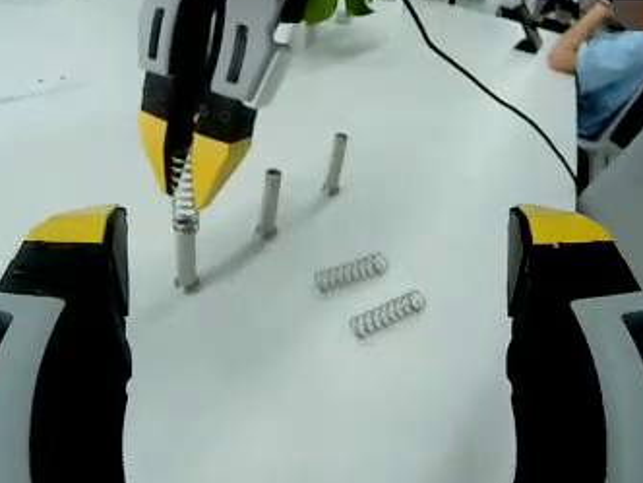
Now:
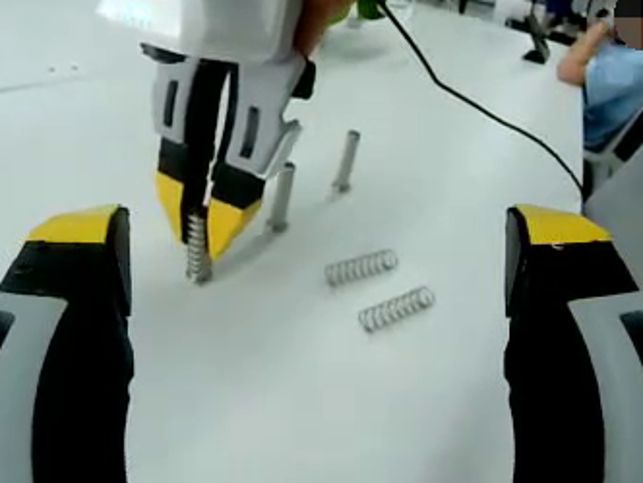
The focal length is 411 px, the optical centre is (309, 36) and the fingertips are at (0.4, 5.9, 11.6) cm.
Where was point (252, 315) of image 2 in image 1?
[244, 322]
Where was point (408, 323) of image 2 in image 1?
[400, 328]
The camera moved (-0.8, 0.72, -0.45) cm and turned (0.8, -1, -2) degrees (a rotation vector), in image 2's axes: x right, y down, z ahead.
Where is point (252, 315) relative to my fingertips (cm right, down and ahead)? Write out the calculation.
Same point in image 1: (244, 322)
Lens distortion: too large to triangulate
Estimated depth: about 20.5 cm
Right of the camera: about -3.4 cm
Down from the camera: about 16.9 cm
Offset = (right, down, depth) - fingertips = (-3.4, 16.9, 20.5) - (0.4, 5.9, 11.6) = (-3.8, 11.0, 8.9) cm
Between the fingers? no
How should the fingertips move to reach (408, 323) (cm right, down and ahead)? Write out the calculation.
Same point in image 1: (400, 328)
Lens distortion: too large to triangulate
Estimated depth: about 21.2 cm
Right of the camera: about 6.4 cm
Down from the camera: about 18.6 cm
Offset = (right, down, depth) - fingertips = (6.4, 18.6, 21.2) - (0.4, 5.9, 11.6) = (6.0, 12.7, 9.6) cm
Between the fingers? no
